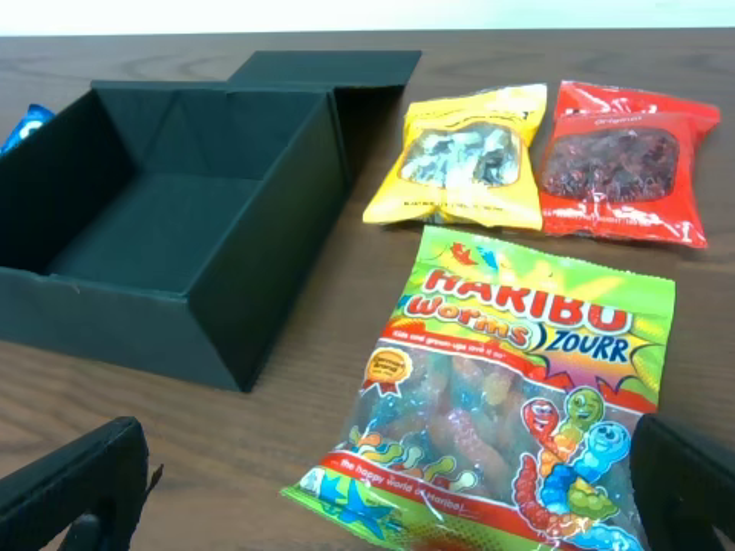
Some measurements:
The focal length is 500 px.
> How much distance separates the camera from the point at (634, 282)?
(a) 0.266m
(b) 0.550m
a
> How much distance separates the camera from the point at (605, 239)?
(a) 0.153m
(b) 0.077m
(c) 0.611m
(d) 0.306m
d
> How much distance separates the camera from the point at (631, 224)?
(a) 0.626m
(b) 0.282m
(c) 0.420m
b
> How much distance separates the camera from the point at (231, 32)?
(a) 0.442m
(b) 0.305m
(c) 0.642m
c
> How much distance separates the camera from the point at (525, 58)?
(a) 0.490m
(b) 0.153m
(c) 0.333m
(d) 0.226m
a
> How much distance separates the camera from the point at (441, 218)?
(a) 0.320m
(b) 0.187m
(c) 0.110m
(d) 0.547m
a
